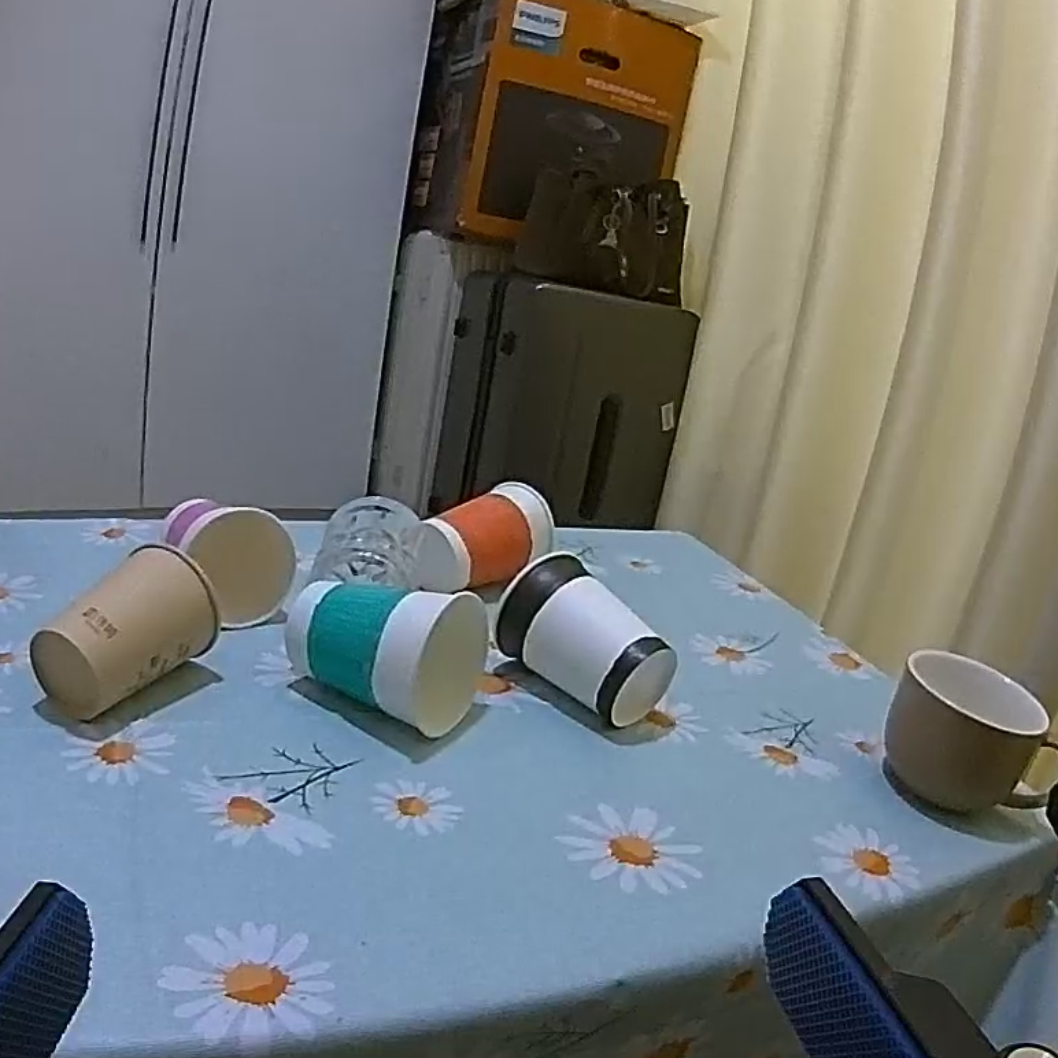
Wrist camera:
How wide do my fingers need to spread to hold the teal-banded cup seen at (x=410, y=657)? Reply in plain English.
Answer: It measures about 6.1 cm.
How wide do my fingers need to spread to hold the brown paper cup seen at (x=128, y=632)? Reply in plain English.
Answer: It measures about 5.7 cm.
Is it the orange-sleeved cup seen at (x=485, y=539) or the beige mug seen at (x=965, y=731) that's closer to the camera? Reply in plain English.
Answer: The beige mug, I think.
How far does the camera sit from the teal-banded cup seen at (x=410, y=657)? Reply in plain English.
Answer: 40.4 cm, roughly.
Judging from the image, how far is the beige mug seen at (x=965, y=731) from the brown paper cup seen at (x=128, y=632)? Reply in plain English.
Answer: roughly 44.5 cm
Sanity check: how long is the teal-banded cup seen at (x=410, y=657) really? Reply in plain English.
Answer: That's around 10.4 cm.
